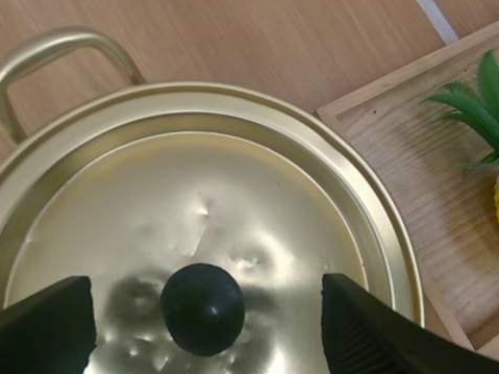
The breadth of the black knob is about 0.025 m.
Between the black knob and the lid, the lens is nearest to the black knob.
